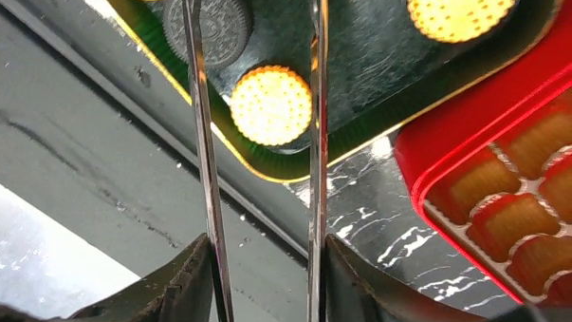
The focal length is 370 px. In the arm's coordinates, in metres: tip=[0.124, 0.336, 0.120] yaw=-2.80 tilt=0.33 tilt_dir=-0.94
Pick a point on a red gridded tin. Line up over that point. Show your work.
Red gridded tin: at (484, 162)
Spot straight below the gripper: (283, 141)
Error right in the picture ≈ 0.125 m
Error up in the picture ≈ -0.013 m
Picture right, in the arm's axes = (cos(yaw), sin(yaw)) = (cos(-2.80), sin(-2.80)) = (-0.942, -0.335)
Picture up, in the arm's axes = (-sin(yaw), cos(yaw)) = (0.335, -0.942)
Move = error right × picture right + error up × picture up = 0.125 × (-0.942, -0.335) + (-0.013) × (0.335, -0.942) = (-0.122, -0.030) m
Target = tip + move = (0.124, 0.336) + (-0.122, -0.030) = (0.002, 0.306) m
Length of the move = √((-0.122)² + (-0.030)²) = 0.126 m
Lined up already (within 0.02 m)? 0.126 ≥ 0.02, so no
